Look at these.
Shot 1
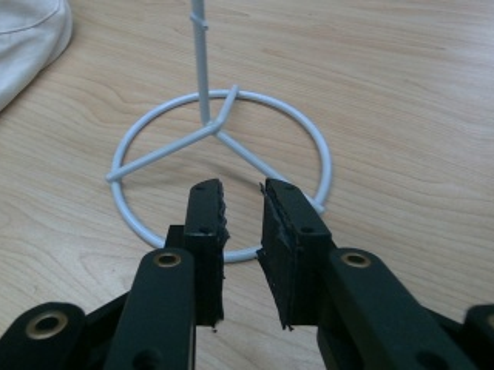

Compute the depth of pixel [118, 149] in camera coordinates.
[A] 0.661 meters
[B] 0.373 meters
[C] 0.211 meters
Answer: C
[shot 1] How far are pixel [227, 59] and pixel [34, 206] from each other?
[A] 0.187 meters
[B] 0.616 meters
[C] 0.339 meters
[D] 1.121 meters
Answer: A
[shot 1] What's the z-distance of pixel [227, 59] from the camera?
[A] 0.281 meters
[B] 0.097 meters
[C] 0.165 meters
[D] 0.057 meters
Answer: A
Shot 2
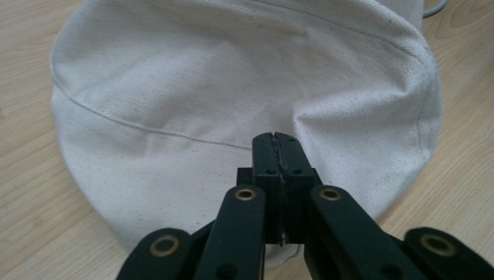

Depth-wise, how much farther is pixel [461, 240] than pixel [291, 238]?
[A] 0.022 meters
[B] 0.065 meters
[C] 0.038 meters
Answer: B
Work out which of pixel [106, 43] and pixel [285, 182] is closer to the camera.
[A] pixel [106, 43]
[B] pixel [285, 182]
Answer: B
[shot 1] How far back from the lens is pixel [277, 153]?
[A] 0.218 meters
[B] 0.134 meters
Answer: A
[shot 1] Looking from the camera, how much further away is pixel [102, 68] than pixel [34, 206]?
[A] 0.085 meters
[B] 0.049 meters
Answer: A
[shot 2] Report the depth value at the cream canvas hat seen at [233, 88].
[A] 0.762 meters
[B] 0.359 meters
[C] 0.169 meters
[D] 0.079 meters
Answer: C
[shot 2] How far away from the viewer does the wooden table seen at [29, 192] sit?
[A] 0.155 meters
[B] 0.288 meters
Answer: A
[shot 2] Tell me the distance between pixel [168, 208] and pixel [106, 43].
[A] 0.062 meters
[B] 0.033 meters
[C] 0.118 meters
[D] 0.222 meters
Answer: C
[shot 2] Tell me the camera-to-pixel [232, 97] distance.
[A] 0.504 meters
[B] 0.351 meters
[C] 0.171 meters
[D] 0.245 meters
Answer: C
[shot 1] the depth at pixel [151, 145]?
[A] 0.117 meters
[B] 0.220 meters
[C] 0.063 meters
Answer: B
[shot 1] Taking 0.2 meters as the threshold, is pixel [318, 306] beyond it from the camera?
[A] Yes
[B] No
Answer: B
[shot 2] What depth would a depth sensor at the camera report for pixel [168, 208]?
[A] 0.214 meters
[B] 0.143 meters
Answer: B
